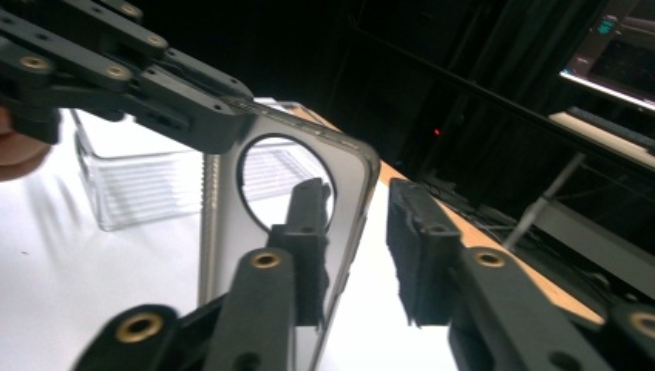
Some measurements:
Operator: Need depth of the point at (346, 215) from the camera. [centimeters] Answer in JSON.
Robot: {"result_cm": 13.6}
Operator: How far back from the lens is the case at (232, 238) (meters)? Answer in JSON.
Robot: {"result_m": 0.160}
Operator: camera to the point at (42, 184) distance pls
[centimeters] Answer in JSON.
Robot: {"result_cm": 29.7}
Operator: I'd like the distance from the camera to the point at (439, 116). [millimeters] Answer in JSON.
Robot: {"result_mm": 1572}
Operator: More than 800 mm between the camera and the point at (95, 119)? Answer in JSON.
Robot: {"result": false}
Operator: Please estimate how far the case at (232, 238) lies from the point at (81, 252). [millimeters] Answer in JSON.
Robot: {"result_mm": 174}
